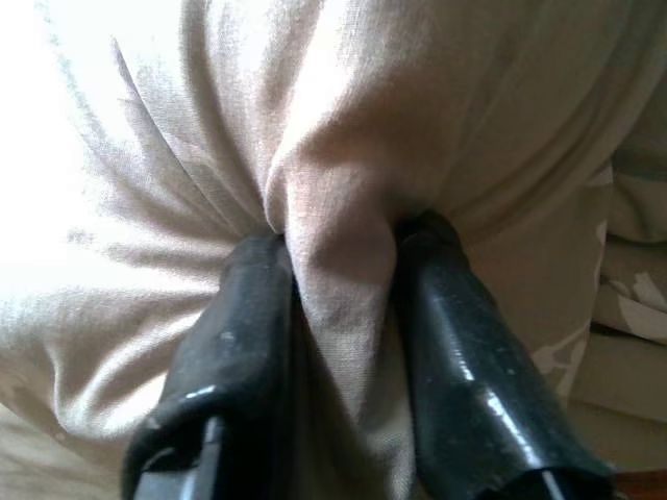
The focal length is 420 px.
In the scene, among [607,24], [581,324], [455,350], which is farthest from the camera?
[581,324]

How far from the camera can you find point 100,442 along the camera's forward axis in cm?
9.6

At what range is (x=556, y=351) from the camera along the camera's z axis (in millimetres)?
128

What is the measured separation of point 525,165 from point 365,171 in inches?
1.91

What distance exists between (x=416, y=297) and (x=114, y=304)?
0.07 metres

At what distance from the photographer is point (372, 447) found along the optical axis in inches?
2.47

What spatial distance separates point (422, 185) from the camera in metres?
0.07

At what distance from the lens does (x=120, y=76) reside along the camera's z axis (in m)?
0.09

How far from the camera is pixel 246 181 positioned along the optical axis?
0.267 feet

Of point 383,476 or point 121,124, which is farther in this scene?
point 121,124

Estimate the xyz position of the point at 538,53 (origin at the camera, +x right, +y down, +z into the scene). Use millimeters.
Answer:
(38, -35, 76)

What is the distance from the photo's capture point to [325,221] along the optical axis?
2.49 inches

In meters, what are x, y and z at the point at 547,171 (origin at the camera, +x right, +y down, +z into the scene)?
(0.052, -0.018, 0.100)

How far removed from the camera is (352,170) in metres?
0.06

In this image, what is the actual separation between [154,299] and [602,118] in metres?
0.11

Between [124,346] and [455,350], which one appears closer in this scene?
[455,350]

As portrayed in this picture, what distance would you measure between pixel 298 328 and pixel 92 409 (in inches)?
2.51

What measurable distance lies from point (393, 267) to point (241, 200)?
0.115 ft

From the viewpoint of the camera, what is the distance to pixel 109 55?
91 millimetres

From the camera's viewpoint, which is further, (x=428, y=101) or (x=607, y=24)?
(x=607, y=24)

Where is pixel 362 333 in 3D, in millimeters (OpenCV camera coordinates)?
(5, 14, 65)

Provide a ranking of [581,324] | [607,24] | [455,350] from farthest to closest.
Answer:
1. [581,324]
2. [607,24]
3. [455,350]

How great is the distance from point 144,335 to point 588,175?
0.11 metres
